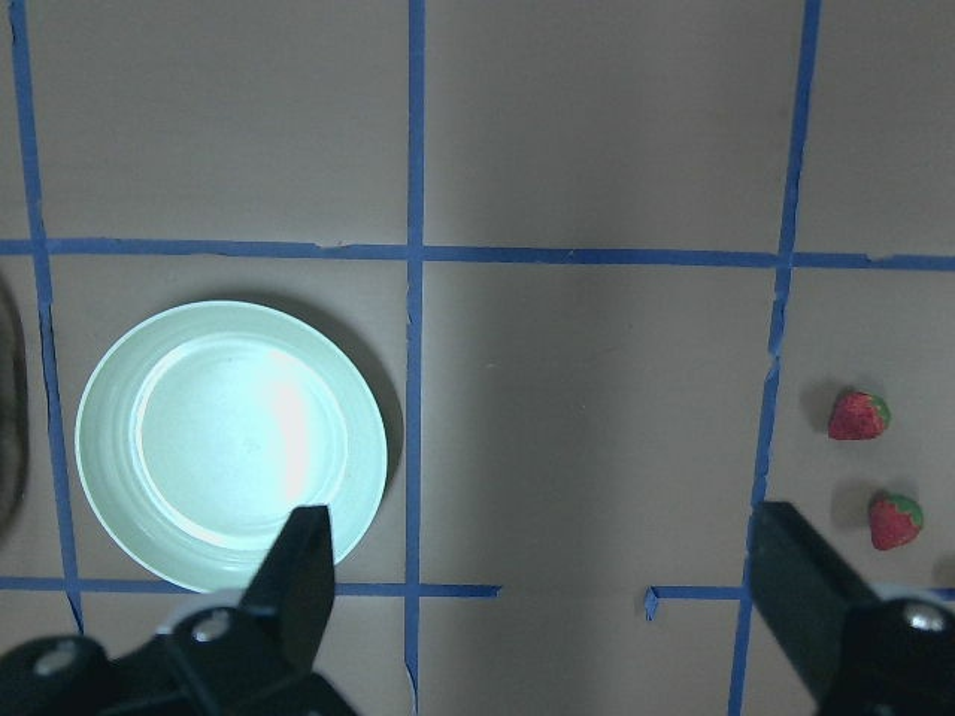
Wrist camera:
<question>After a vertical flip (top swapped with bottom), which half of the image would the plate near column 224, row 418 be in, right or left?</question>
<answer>left</answer>
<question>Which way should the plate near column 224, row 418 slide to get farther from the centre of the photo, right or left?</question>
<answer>left</answer>
